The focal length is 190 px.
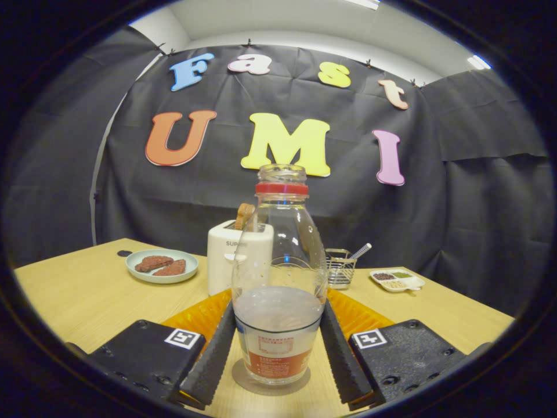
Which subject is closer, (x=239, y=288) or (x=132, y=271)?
(x=239, y=288)

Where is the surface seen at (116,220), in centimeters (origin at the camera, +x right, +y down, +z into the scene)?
(-72.8, 4.8, 62.0)

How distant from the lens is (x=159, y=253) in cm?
45.7

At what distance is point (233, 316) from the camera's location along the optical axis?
10.4 centimetres

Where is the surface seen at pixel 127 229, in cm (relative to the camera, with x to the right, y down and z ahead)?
(-65.4, 9.1, 63.1)

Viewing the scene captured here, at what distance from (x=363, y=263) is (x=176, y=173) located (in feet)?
2.81

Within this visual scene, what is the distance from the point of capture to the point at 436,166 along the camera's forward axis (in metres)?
0.76

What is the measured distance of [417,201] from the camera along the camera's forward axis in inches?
28.94

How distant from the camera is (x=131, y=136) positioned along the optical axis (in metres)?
0.64

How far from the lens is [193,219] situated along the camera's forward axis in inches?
25.43

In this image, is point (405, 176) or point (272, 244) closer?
point (272, 244)

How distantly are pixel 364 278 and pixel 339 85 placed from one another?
40.35 inches

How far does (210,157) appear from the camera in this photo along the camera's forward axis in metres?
0.67

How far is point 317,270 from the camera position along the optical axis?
0.328 feet

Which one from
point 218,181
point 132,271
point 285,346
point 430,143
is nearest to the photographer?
point 285,346

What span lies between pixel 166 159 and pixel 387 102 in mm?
1162

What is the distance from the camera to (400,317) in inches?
10.44

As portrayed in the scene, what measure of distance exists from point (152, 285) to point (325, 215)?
0.60 metres

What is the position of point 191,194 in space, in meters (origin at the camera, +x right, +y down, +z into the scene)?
(-0.322, -0.065, 0.651)

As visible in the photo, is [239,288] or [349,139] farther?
[349,139]

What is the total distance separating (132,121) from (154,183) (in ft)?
1.51

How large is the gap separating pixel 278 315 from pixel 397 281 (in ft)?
1.69

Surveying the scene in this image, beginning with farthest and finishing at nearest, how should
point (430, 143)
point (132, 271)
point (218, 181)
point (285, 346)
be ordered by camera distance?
1. point (430, 143)
2. point (218, 181)
3. point (132, 271)
4. point (285, 346)
